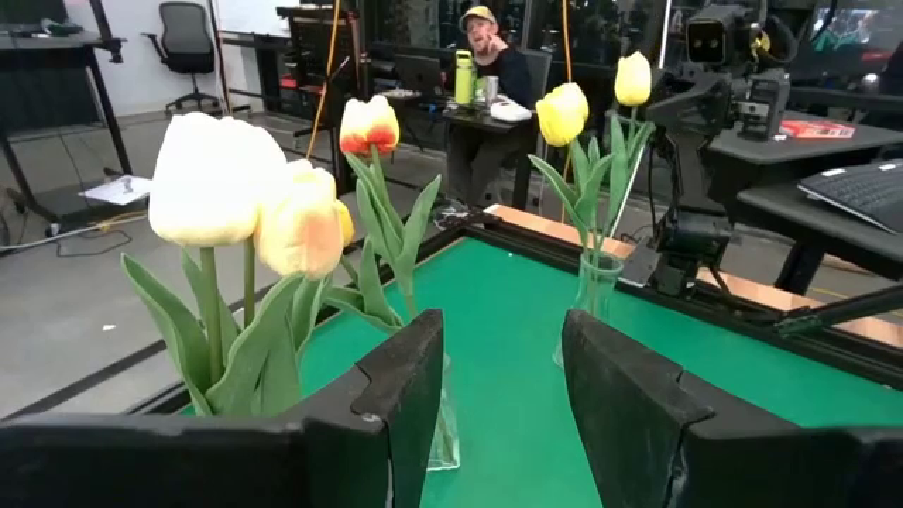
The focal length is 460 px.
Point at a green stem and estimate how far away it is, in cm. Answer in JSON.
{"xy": [208, 256], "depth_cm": 16.4}
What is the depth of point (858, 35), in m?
1.06
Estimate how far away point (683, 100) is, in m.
0.46
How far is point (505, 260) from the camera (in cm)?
78.2
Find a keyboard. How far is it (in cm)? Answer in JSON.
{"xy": [861, 189], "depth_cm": 88.4}
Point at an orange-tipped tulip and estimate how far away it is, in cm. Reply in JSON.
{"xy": [368, 120], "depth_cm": 32.3}
